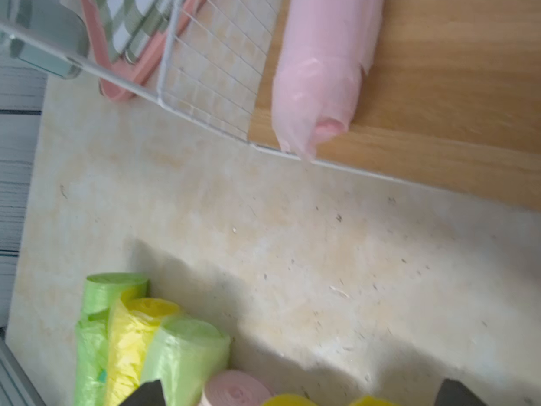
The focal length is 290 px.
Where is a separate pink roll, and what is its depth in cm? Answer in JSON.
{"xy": [330, 38], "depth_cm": 13.1}
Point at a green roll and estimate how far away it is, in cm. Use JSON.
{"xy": [104, 287], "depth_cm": 25.1}
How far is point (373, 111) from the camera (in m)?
0.165
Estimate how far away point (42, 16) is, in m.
0.322
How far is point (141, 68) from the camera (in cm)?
28.4
